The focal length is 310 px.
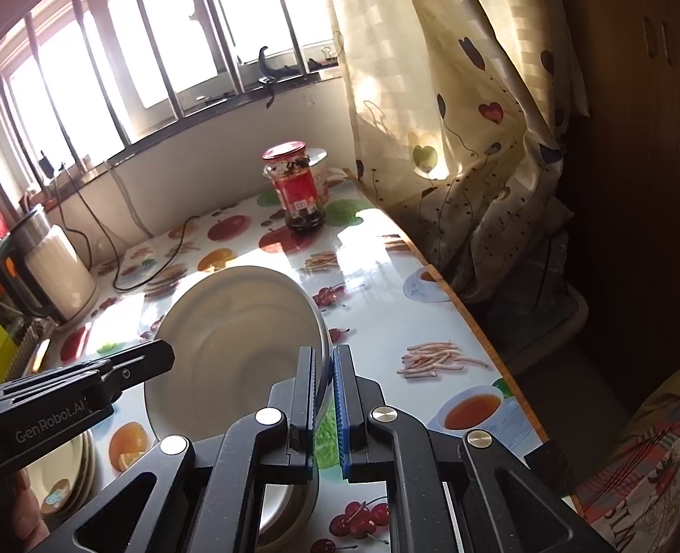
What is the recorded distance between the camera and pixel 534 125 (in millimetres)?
352

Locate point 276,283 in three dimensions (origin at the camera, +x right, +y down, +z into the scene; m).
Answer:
(-0.032, 0.004, 0.153)

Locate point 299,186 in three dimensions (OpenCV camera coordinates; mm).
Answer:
(-57, -129, 423)

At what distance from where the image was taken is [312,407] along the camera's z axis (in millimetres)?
84

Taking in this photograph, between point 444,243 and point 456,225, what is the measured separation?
1.62 inches

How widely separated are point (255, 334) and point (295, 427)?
95mm

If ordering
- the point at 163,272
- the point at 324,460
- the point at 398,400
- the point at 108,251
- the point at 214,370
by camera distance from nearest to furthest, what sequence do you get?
the point at 214,370, the point at 324,460, the point at 398,400, the point at 163,272, the point at 108,251

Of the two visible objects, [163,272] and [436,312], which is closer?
[436,312]

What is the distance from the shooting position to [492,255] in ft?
1.621

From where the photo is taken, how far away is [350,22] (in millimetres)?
389

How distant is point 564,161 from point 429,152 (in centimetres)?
52.7

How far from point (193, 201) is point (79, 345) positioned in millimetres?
394

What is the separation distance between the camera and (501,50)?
28.5 cm

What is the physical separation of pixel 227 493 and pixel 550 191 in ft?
1.845

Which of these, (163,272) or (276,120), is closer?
(163,272)

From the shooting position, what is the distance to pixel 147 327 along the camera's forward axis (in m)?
0.378

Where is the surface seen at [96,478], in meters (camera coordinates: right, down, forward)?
(-0.265, 0.228, 0.201)

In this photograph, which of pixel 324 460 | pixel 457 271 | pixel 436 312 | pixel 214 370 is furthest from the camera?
pixel 457 271

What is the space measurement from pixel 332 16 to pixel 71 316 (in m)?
0.745

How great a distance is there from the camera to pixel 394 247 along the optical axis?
0.396 meters

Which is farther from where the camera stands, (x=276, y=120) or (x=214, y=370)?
(x=276, y=120)

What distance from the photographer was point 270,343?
0.522 ft

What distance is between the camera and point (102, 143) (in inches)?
19.11
